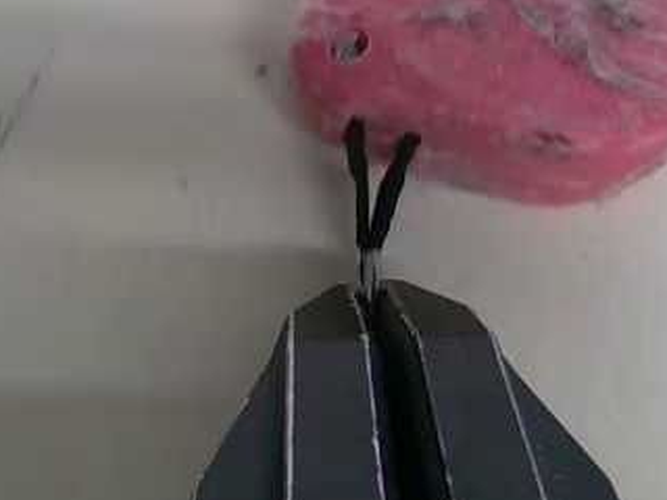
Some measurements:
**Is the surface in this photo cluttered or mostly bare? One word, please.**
Bare

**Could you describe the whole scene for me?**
A dark, angular gripper with two thin black tips reaches up from the bottom of the view. Just beyond the tips, a worn pinkish-red object with a small hole near one end lies on a pale, slightly marked surface. The rest of the surface is mostly empty, with some soft shadows.

**Would you say point (215, 3) lies more than 0.3 m from where the camera is?**
no

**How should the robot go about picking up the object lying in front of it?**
Grip it gently by its edge.

**Report the depth value at point (436, 392). (Unit: m)**
The camera depth at point (436, 392) is 0.068 m.

**Checking: how far is the point near (526, 34) from my camera right now (m)?**
The distance from the camera to the point near (526, 34) is 0.105 m.

**Say whether point (111, 146) is located less than 0.054 m from the camera that shot this.**
no

